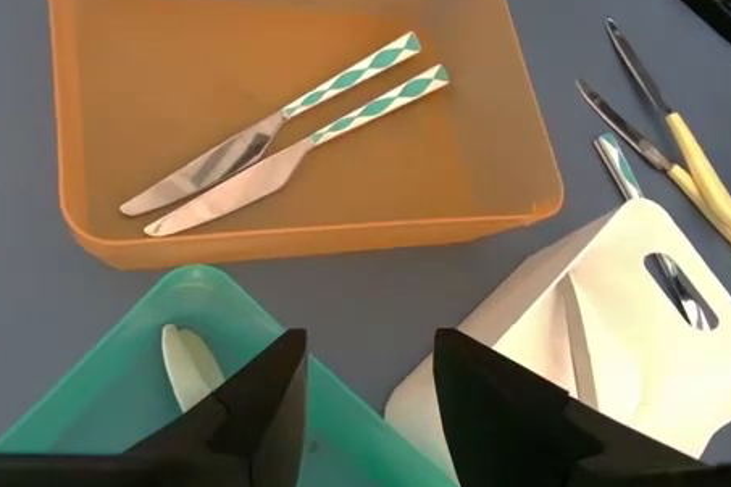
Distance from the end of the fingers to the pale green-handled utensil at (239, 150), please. 21.3 cm
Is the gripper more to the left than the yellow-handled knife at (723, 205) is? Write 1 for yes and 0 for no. 1
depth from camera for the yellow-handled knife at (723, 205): 41.5 cm
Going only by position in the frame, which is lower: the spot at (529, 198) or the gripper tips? the gripper tips
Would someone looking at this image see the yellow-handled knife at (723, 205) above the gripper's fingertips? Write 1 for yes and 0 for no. 1
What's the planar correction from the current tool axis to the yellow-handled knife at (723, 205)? 31.2 cm to the right, 4.6 cm down
